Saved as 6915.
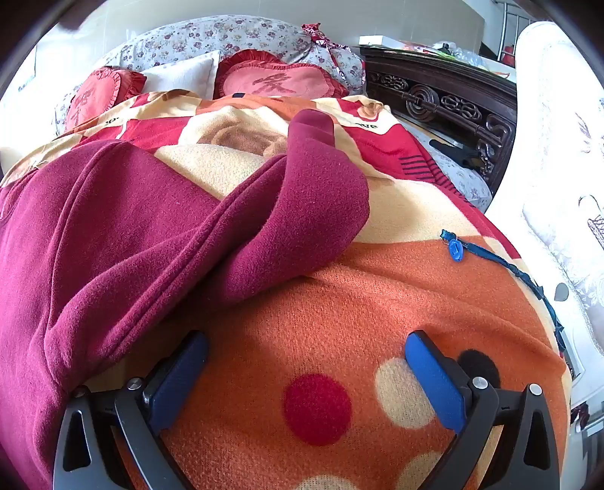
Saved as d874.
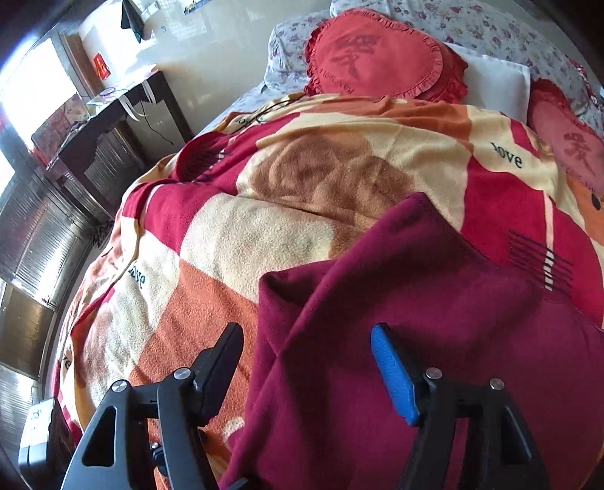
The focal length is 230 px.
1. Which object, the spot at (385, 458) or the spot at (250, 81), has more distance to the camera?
The spot at (250, 81)
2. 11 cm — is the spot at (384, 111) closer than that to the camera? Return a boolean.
False
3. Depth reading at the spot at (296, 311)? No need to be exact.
13 cm
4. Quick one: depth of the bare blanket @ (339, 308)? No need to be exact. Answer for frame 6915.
11 cm
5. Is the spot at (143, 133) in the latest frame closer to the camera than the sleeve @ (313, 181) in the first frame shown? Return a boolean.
False
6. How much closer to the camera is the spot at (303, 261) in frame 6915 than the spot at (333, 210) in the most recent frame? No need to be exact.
10 cm
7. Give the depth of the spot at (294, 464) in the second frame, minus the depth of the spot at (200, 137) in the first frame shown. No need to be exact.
-12 cm
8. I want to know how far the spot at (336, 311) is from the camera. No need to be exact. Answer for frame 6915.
11 cm
